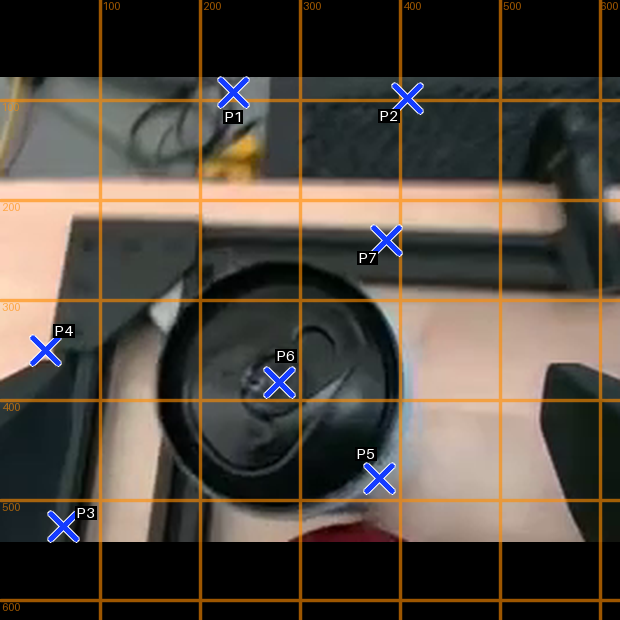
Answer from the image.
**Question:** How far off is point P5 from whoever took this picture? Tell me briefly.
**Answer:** Roughly 162 mm from the viewpoint.

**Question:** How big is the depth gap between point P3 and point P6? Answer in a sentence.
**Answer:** Point P3 is 136 mm farther back.

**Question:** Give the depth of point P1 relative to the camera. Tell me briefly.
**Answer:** Close to 1317 mm.

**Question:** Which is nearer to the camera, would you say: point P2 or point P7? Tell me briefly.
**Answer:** Point P7, I think.

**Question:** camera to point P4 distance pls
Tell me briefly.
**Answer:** Approximately 342 mm.

